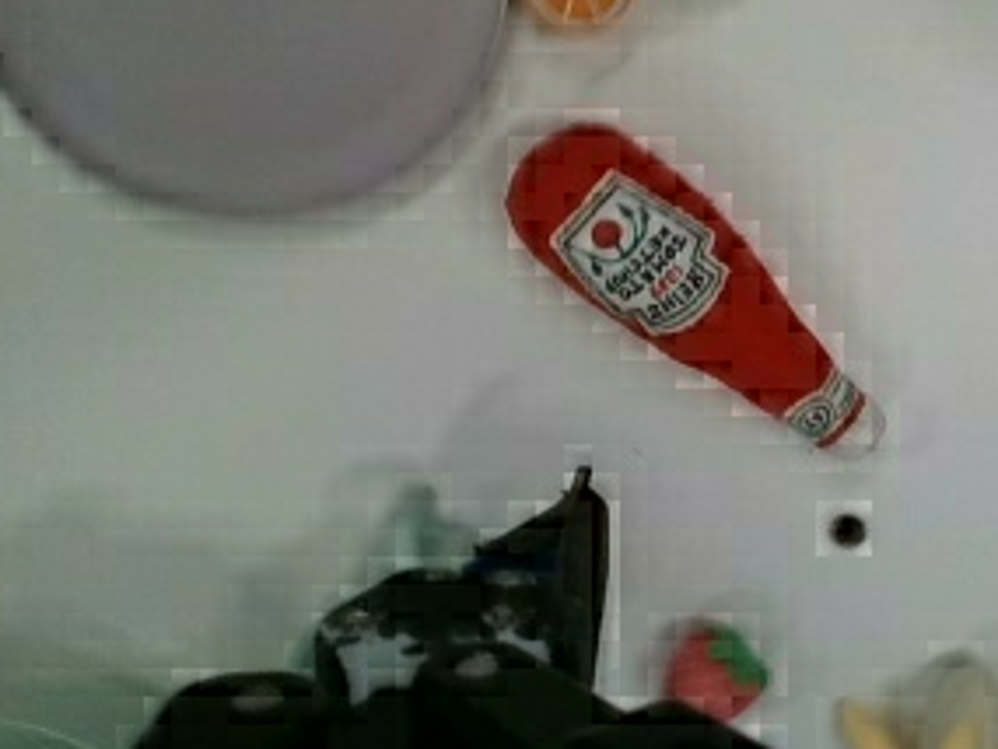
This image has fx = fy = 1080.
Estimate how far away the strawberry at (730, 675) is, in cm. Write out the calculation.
True span: about 4.3 cm
Endpoints: (676, 651), (761, 690)
Apparent span = sqrt((761 - 676)^2 + (690 - 651)^2) = 94 px
Depth = focal length * true span / apparent span = 1080 * 4.3 / 94 = 49.4 cm
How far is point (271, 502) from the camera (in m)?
0.489
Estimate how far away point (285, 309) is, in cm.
47.0
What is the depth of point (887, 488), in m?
0.507
